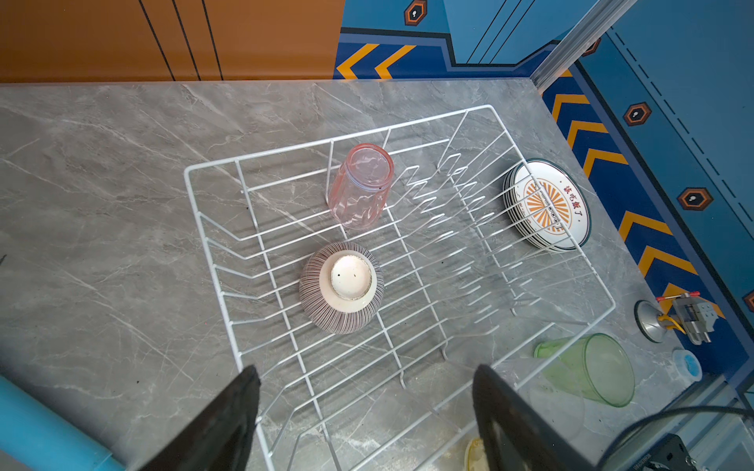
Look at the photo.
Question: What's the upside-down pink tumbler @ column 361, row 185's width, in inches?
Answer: 2.8

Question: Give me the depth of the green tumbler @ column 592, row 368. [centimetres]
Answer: 34.4

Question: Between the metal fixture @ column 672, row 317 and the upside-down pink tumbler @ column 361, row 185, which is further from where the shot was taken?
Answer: metal fixture

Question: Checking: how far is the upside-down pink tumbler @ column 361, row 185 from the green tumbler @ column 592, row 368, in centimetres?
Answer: 37.4

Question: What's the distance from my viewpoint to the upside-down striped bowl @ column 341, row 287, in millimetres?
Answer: 301

